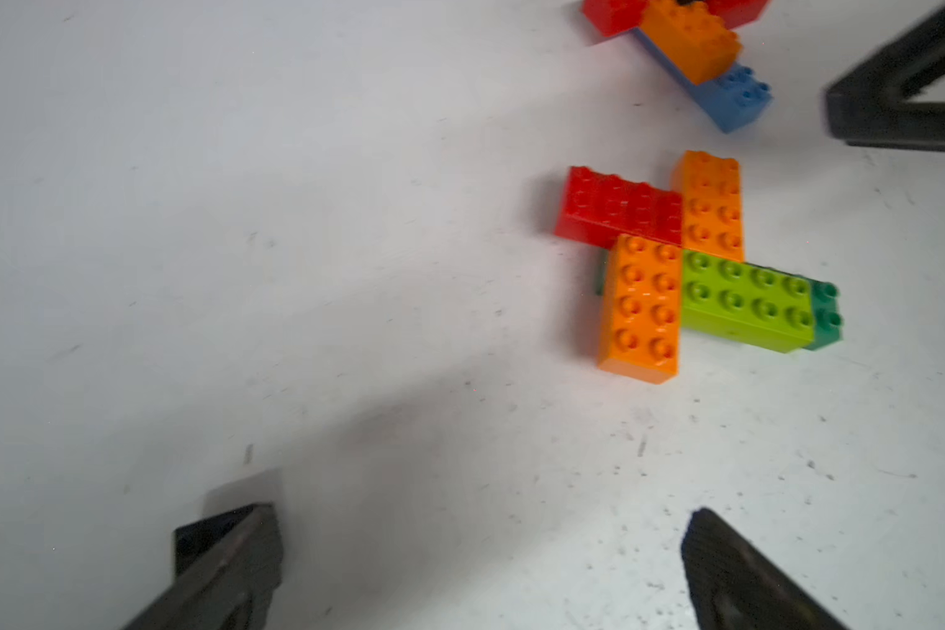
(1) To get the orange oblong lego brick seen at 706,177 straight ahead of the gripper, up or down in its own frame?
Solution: up
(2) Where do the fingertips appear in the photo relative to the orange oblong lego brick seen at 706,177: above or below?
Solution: below
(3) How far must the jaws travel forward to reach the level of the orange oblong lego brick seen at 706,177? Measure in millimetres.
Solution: approx. 169 millimetres
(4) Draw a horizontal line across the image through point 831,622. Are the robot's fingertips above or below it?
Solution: above
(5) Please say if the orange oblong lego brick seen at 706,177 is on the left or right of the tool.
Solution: right
